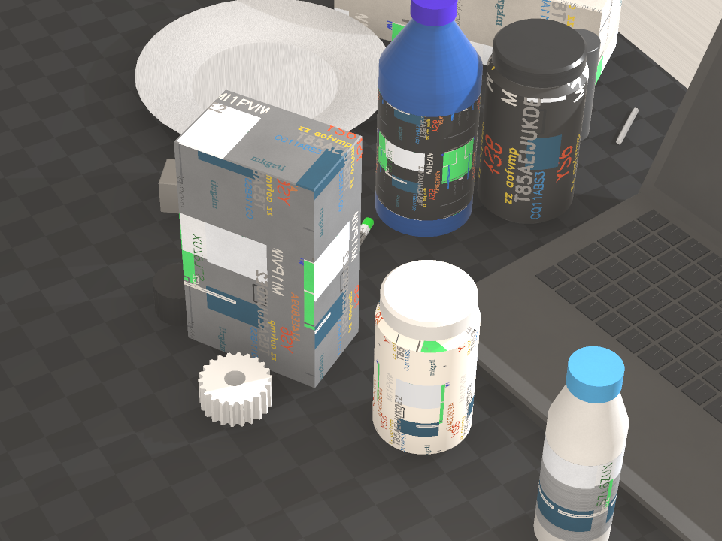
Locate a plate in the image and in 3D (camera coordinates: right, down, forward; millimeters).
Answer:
(262,62), at (-76, -161, 1347)

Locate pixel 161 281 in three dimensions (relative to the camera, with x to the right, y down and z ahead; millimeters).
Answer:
(-130, 7, 1132)

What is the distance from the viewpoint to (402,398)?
102.1 centimetres

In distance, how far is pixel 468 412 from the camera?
104.8cm

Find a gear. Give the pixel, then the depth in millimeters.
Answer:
[235, 389], 1068 millimeters

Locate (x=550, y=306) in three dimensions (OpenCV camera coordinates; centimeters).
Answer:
(12.4, 2.3, 113.8)

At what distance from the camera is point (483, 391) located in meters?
1.097

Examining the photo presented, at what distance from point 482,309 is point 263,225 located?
7.20 inches

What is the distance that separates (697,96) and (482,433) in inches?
11.51

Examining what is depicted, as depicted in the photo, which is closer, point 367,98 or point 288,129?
point 288,129

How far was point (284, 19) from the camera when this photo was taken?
1.377 metres

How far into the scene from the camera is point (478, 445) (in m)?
1.063

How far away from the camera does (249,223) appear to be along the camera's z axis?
103.1 centimetres

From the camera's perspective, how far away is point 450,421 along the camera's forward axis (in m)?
1.036

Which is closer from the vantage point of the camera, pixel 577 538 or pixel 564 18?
pixel 577 538

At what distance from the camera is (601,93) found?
1.331 m

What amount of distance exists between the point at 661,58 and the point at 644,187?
2.259 ft

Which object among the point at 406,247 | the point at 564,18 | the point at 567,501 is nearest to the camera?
the point at 567,501

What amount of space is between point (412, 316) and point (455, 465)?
11.7 cm
